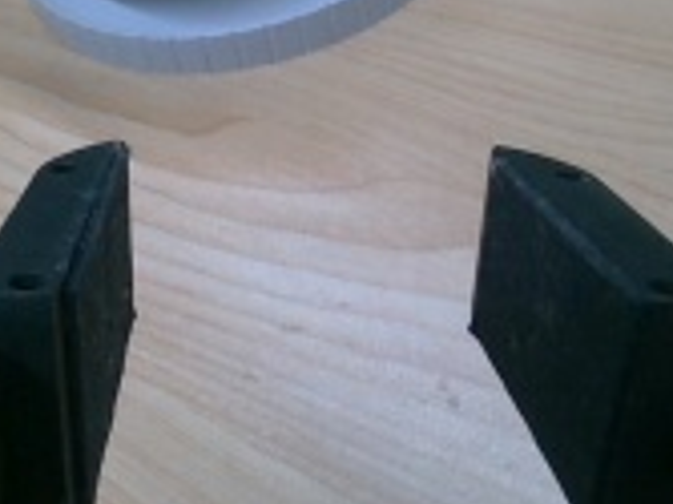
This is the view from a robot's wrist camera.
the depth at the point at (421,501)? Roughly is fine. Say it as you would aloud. nineteen centimetres
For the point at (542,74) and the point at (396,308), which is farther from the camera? the point at (542,74)
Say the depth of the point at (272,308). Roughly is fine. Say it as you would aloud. twenty-two centimetres
